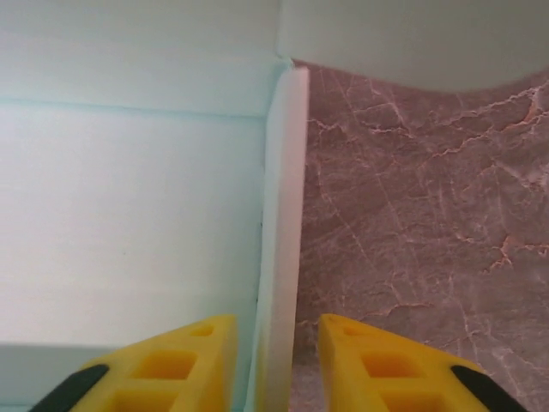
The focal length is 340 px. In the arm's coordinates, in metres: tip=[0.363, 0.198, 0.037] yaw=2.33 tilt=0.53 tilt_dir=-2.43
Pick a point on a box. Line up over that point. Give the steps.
Box: pixel (129, 215)
Where the gripper would land: (277, 310)
Offset right in the picture ≈ -0.050 m
Offset up in the picture ≈ 0.033 m
Picture right, in the arm's axes = (cos(yaw), sin(yaw)) = (cos(2.33), sin(2.33)) = (-0.688, 0.725)
Picture up, in the arm's axes = (-sin(yaw), cos(yaw)) = (-0.725, -0.688)
Move = offset right · picture right + offset up · picture up = -0.050 · (-0.688, 0.725) + 0.033 · (-0.725, -0.688) = (0.010, -0.059) m
New position = tip + move = (0.363, 0.198) + (0.010, -0.059) = (0.373, 0.139) m
Length of the move = √(0.010² + (-0.059)²) = 0.060 m
Lined up to begin with (within 0.02 m)? 0.060 ≥ 0.02, so no
